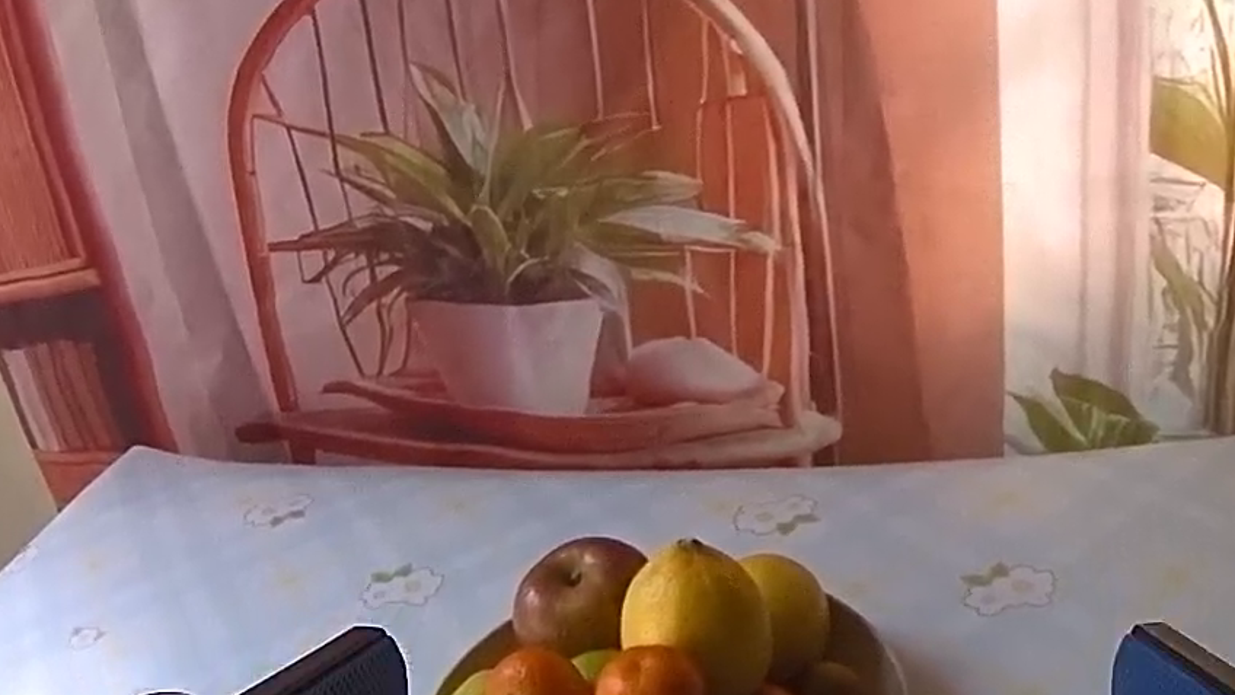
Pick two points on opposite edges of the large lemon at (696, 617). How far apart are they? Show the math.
Real size ≈ 5.7 cm
Edge pixels: (638, 573), (768, 672)
Size in pixels = sqrt((768 - 638)^2 + (672 - 573)^2) = 163 px
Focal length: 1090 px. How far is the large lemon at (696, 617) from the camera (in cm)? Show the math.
Distance = focal length * real size / size in pixels = 1090 * 5.7 / 163 = 38.1 cm
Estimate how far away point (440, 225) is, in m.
0.680
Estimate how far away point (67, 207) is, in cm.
70.0
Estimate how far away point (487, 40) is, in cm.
61.6
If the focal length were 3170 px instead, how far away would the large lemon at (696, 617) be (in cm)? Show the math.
Distance = focal length * real size / size in pixels = 3170 * 5.7 / 163 = 110.9 cm
